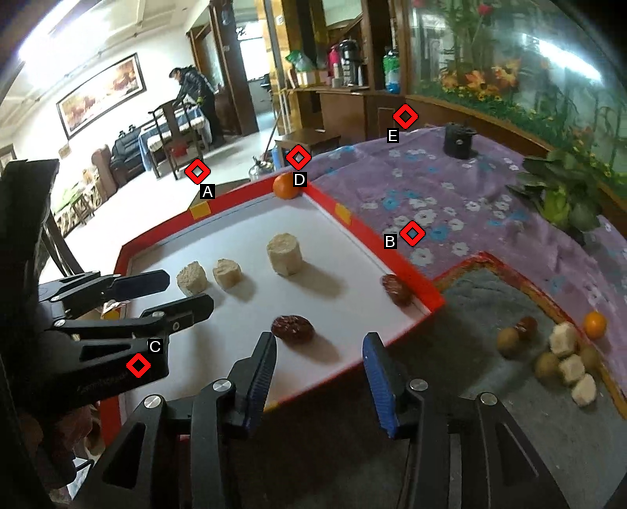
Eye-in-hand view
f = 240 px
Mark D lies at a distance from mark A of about 139.7 centimetres.
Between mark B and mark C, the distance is 25.8 centimetres.
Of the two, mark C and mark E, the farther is mark E.
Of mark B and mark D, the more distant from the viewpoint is mark D.
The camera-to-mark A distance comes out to 237.2 centimetres.
